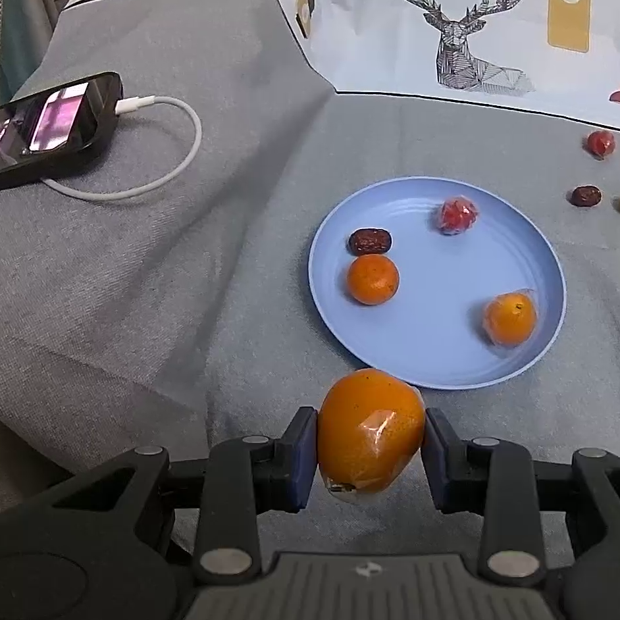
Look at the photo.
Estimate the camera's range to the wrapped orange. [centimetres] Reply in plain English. Maybe 33.7cm.
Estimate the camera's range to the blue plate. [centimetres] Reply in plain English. Maybe 40.2cm.
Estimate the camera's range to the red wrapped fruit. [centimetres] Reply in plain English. Maybe 39.7cm.
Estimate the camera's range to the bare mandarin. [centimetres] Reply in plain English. Maybe 35.2cm.
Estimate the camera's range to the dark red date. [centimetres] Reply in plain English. Maybe 38.4cm.
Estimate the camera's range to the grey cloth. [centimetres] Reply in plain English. Maybe 21.1cm.
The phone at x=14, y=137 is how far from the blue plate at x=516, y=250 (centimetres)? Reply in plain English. Roughly 38.0cm.
